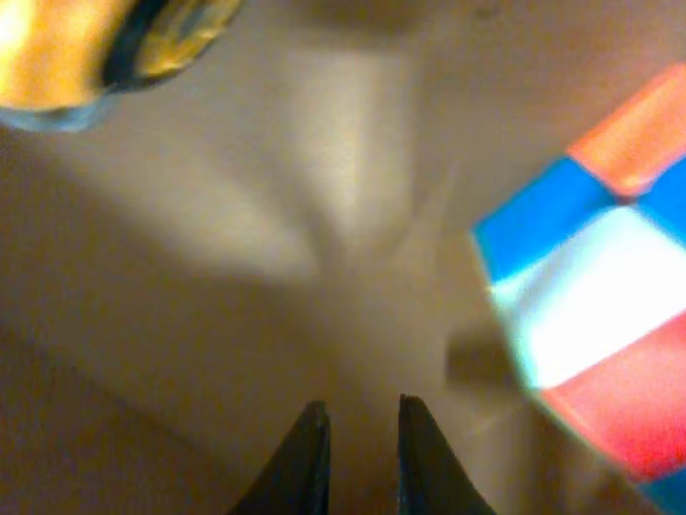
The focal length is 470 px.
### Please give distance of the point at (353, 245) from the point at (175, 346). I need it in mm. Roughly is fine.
57 mm.

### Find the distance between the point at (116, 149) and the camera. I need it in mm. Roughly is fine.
100 mm.

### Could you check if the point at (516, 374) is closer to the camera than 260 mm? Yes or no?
Yes.

